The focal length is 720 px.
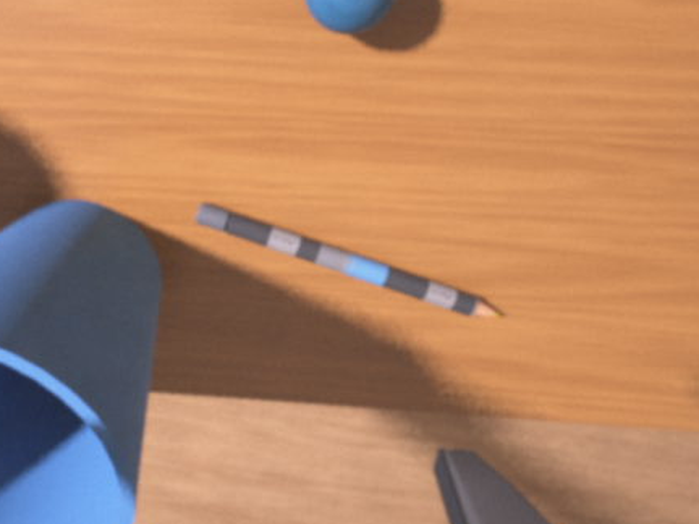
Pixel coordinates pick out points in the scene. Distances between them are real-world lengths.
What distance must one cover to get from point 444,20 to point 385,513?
1.140 meters

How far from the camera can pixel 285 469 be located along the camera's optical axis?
119.2cm

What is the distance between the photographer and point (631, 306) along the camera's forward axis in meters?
0.264

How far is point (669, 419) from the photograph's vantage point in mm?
286

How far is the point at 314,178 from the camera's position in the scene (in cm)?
23.7

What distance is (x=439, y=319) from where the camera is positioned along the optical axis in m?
0.262

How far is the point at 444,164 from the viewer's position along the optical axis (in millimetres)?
238

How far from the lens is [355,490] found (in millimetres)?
1219

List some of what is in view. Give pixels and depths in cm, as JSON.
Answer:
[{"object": "pen", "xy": [340, 261], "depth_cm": 24.2}]

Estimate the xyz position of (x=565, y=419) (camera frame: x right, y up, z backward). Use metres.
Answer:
(0.079, -0.059, -0.283)

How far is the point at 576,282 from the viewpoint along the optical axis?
0.259 metres

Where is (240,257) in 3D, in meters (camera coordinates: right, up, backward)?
(-0.038, 0.001, -0.247)

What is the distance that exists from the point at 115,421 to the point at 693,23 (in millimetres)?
193
